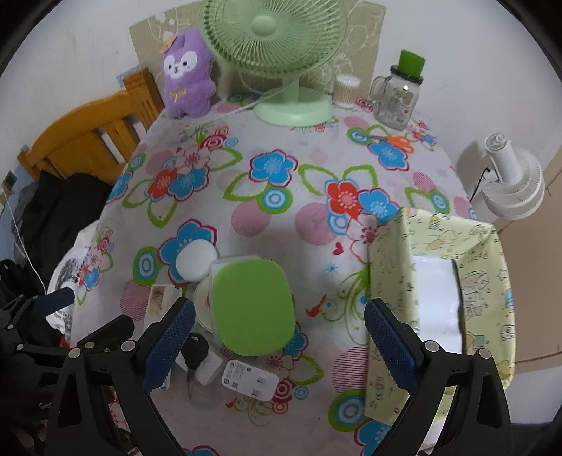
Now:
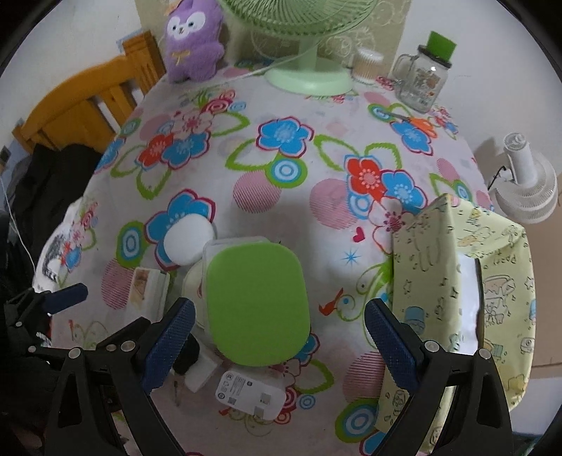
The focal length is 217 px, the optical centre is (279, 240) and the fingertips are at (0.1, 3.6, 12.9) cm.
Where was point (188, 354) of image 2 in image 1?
[198, 352]
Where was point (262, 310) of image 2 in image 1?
[256, 311]
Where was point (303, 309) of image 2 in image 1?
[289, 311]
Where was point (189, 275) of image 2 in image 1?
[198, 290]
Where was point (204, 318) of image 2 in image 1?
[212, 324]
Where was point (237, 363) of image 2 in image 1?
[237, 354]
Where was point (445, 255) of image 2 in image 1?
[401, 258]
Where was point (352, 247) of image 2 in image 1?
[333, 259]
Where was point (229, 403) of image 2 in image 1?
[232, 387]
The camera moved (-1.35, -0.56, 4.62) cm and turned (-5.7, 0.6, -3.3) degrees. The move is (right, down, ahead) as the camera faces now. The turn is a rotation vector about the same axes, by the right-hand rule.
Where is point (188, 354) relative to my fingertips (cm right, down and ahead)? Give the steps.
In image 1: (198, 352)
Lens distortion: noticeable, but triangulation still works here
Without the rotation = (198, 352) rotated by (5.7, -0.6, 3.3) degrees = (194, 322)
Shift in y = 322 - 354 = -32 px
Pixels from centre = 322 - 240 = 82 px
Depth = (focal length * move down - pixels from centre * move ahead) / shift = (217 * (-0.56) - 82 * 4.62) / (-32) = (-121.52 - 378.84) / (-32) = -500.36 / (-32) = 15.6 cm
Right of the camera ~ -7.8 cm
Down from the camera ~ 9.8 cm
From the fingertips = (right, down, depth) - fingertips = (-7.8, 9.8, 15.6) - (0.1, 3.6, 12.9) = (-7.9, 6.2, 2.7) cm
Would closing now pinch that exact spot? no
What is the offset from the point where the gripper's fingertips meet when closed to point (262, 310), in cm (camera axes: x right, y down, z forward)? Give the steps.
In image 1: (256, 311)
Lens distortion: small
Without the rotation = (256, 311) rotated by (5.7, -0.6, 3.3) degrees = (251, 286)
Shift in y = 286 - 310 = -24 px
Pixels from centre = 286 - 240 = 46 px
Depth = (focal length * move down - pixels from centre * move ahead) / shift = (217 * (-0.56) - 46 * 4.62) / (-24) = (-121.52 - 212.52) / (-24) = -334.04 / (-24) = 13.9 cm
Right of the camera ~ -1.1 cm
Down from the camera ~ 4.7 cm
From the fingertips = (right, down, depth) - fingertips = (-1.1, 4.7, 13.9) - (0.1, 3.6, 12.9) = (-1.2, 1.1, 1.0) cm
Would closing now pinch that exact spot? maybe
